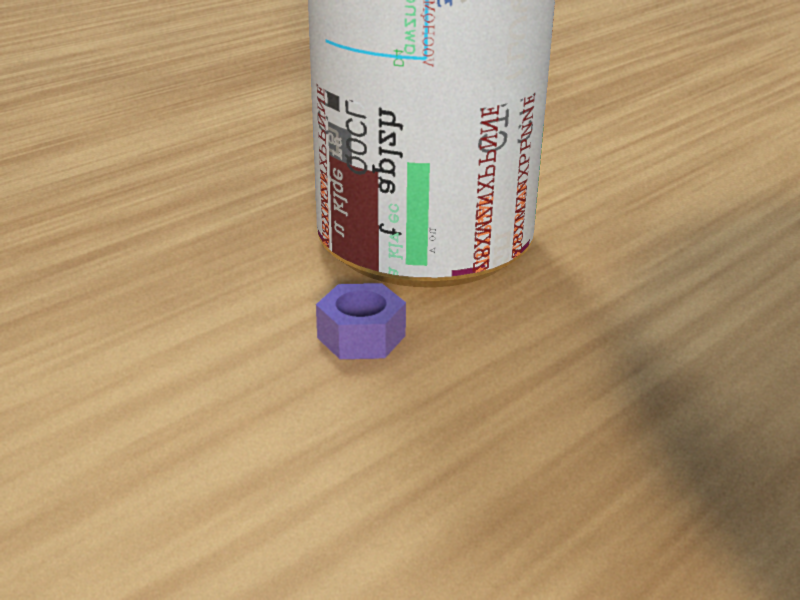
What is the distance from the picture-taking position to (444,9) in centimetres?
18.3

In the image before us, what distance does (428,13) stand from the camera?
0.184 metres

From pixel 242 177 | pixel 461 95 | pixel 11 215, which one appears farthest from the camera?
pixel 242 177

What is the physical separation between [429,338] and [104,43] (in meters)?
0.245

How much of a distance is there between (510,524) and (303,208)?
0.408 feet

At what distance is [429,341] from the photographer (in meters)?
0.200

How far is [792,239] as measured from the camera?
0.793 ft

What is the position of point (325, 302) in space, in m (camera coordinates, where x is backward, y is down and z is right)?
(-0.197, 0.001, -0.015)

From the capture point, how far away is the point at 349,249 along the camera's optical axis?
21.7cm

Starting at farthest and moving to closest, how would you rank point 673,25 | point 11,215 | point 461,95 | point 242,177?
point 673,25 > point 242,177 > point 11,215 > point 461,95

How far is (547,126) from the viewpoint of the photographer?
1.010 ft

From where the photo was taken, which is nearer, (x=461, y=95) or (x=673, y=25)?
(x=461, y=95)

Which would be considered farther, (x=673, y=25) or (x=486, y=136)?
(x=673, y=25)

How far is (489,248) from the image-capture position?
0.214 meters

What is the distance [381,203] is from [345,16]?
39 mm

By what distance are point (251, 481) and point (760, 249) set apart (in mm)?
143

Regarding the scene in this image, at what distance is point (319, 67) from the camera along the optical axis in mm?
204

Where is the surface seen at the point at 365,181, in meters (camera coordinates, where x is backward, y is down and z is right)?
(-0.206, -0.025, -0.007)

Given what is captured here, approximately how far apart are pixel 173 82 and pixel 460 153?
17.7 cm

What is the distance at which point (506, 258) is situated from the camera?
21.9 centimetres

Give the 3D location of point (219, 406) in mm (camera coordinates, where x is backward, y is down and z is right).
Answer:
(-181, 20, -34)
